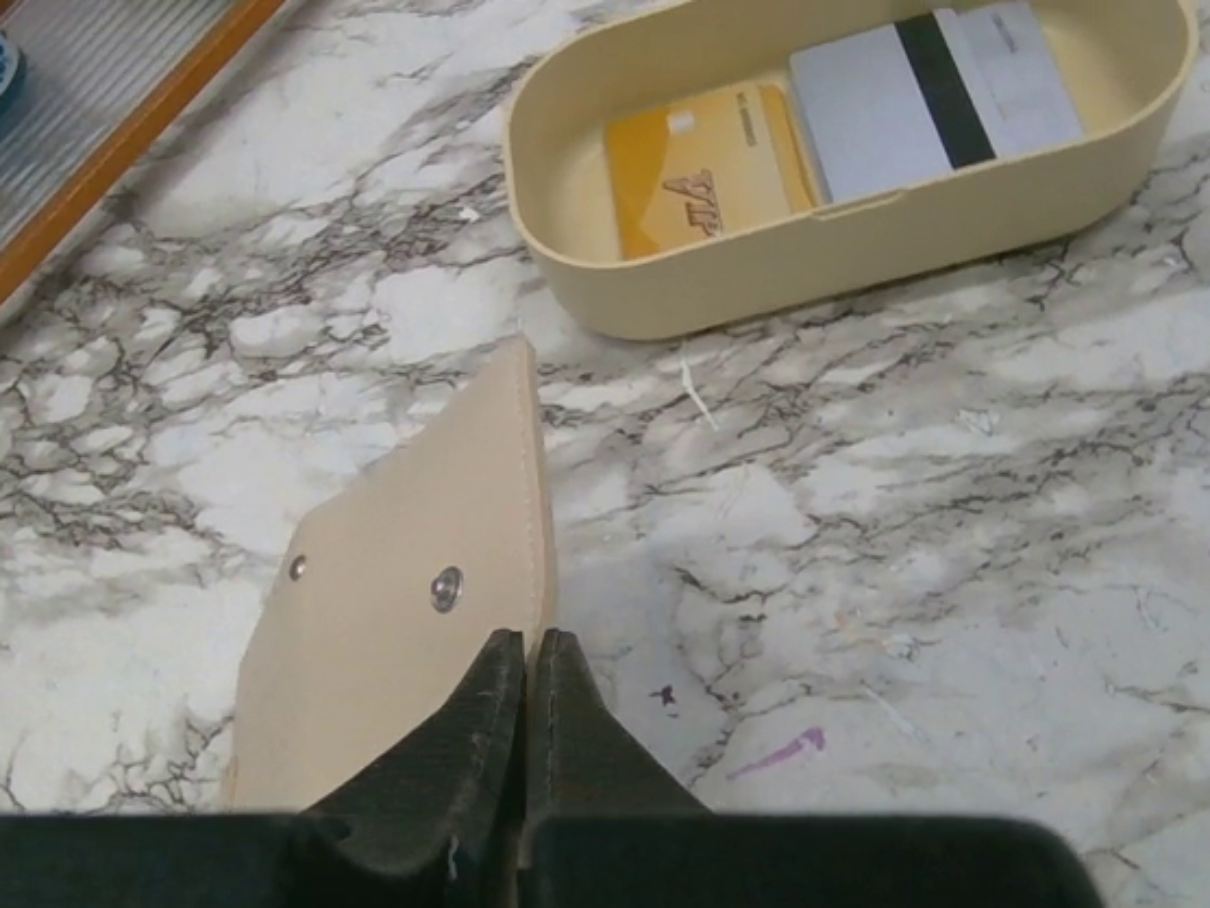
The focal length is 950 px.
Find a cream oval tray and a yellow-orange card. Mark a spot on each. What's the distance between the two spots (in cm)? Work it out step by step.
Cream oval tray: at (697, 44), depth ≈ 31.4 cm
Yellow-orange card: at (704, 157), depth ≈ 31.1 cm
Offset across the image ≈ 4.0 cm
Depth offset = 31.4 − 31.1 = 0.3 cm
Distance = √(offset across the image² + depth offset²) = √(4.0² + 0.3²) = 4.0 cm
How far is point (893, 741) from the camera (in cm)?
23.3
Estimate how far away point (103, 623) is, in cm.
31.4
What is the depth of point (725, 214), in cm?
29.9
